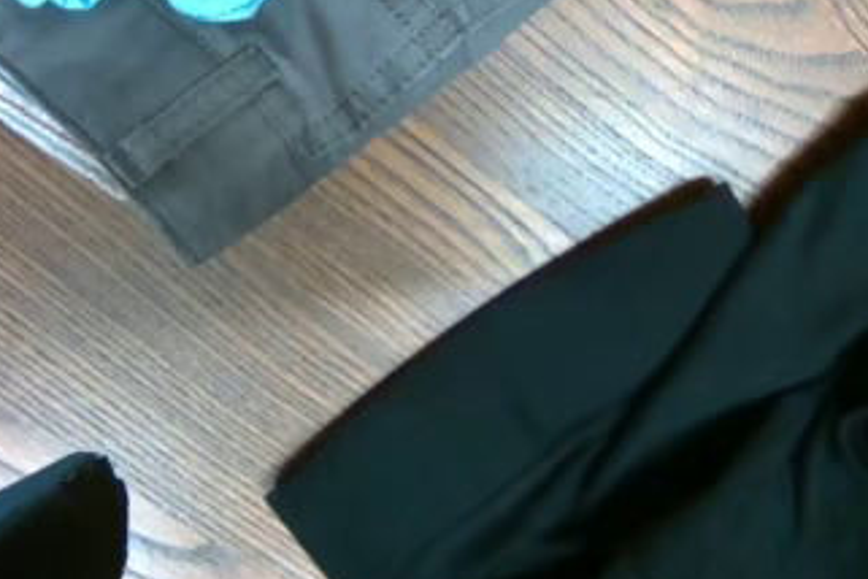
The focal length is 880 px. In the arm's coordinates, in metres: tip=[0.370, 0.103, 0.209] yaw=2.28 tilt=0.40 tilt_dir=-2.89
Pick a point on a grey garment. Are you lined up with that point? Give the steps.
Grey garment: at (223, 109)
Going straight down, the gripper lands at: (431, 230)
Offset right in the image: about -0.056 m
Offset up in the image: about 0.042 m
Image right, in the arm's axes = (cos(yaw), sin(yaw)) = (cos(2.28), sin(2.28)) = (-0.651, 0.759)
Image up, in the arm's axes = (-sin(yaw), cos(yaw)) = (-0.759, -0.651)
Move = offset right * image right + offset up * image up = -0.056 * (-0.651, 0.759) + 0.042 * (-0.759, -0.651) = (0.005, -0.070) m
New position = tip + move = (0.370, 0.103) + (0.005, -0.070) = (0.375, 0.033) m
Length of the move = sqrt(0.005^2 + (-0.070)^2) = 0.070 m
Lined up (within 0.02 m)? 0.070 >= 0.02, so no
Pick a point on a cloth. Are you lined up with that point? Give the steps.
Cloth: at (636, 491)
Going straight down, the gripper lands at: (431, 230)
Offset right in the image: about 0.071 m
Offset up in the image: about -0.094 m
Image right, in the arm's axes = (cos(yaw), sin(yaw)) = (cos(2.28), sin(2.28)) = (-0.651, 0.759)
Image up, in the arm's axes = (-sin(yaw), cos(yaw)) = (-0.759, -0.651)
Move = offset right * image right + offset up * image up = 0.071 * (-0.651, 0.759) + (-0.094) * (-0.759, -0.651) = (0.025, 0.115) m
New position = tip + move = (0.370, 0.103) + (0.025, 0.115) = (0.395, 0.218) m
Length of the move = sqrt(0.025^2 + 0.115^2) = 0.118 m
Lined up (within 0.02 m)? 0.118 >= 0.02, so no
